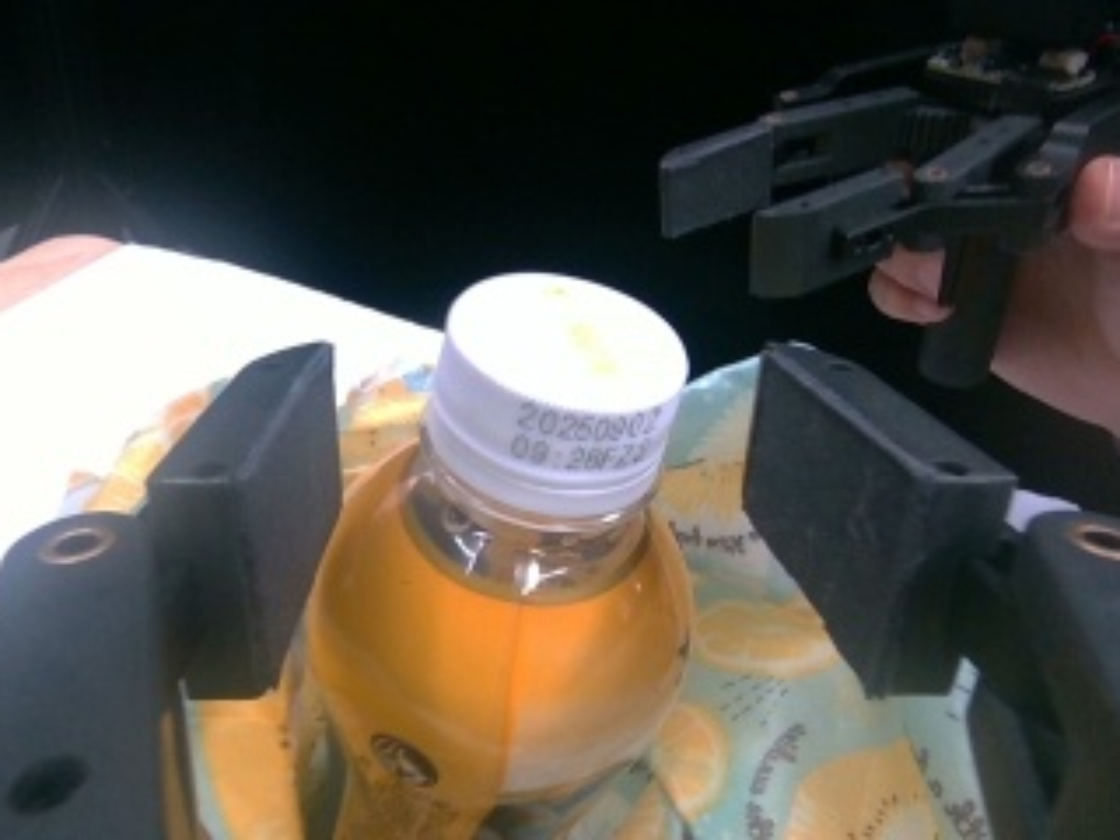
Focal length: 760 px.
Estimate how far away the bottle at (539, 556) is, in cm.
9.9
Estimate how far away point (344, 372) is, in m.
0.366
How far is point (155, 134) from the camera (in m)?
1.238
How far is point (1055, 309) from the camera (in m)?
0.262
